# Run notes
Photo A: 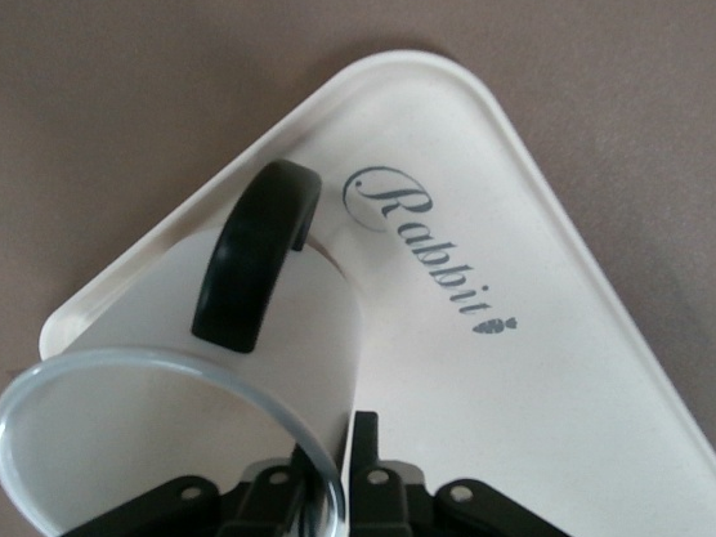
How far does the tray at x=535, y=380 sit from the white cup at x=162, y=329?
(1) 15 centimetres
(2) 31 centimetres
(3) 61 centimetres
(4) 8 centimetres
(1)
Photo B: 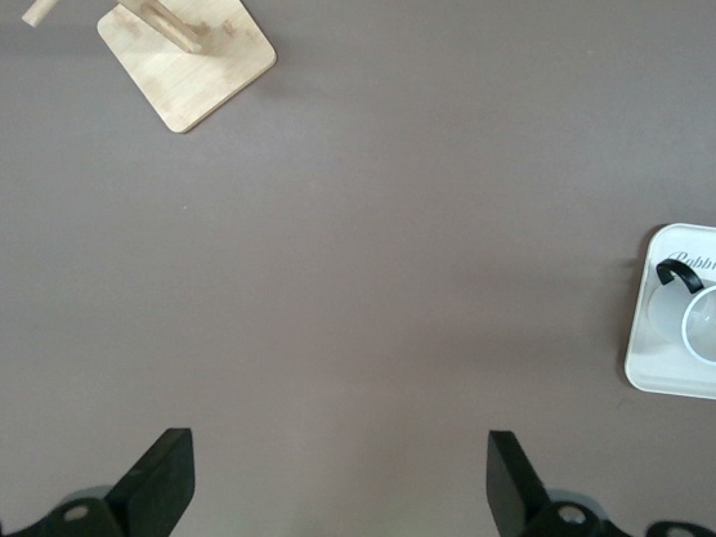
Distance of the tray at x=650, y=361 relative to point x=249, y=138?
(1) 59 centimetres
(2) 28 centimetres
(1)
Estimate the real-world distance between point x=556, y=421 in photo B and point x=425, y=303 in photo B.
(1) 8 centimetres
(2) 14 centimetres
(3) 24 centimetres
(3)
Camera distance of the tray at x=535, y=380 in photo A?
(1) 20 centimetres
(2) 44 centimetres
(1)
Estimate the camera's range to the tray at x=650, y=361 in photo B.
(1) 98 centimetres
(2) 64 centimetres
(2)
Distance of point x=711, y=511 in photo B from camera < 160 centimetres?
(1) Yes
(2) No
(1)
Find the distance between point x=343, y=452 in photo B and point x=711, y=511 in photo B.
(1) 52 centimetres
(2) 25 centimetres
(1)
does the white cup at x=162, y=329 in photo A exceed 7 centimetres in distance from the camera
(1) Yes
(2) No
(1)
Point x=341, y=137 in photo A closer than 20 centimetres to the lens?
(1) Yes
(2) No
(1)
